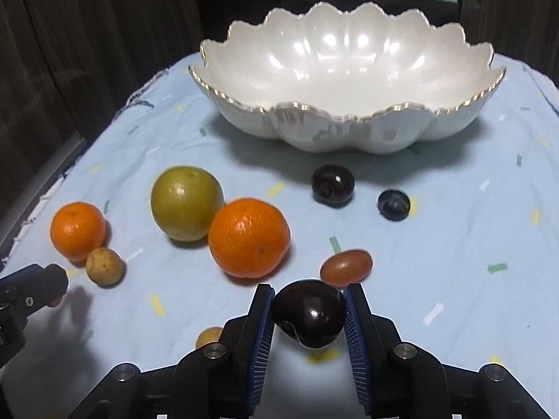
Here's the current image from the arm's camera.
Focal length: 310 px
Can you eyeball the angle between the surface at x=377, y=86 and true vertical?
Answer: 89°.
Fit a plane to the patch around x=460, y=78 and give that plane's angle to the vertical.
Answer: 39°.
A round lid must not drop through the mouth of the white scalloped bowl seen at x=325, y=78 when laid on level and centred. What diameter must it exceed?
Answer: 266 mm.
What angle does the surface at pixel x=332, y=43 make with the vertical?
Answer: 49°.
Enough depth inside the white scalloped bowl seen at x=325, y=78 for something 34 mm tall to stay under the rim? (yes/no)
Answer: Yes.
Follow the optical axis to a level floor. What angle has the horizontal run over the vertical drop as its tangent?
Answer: 42°.
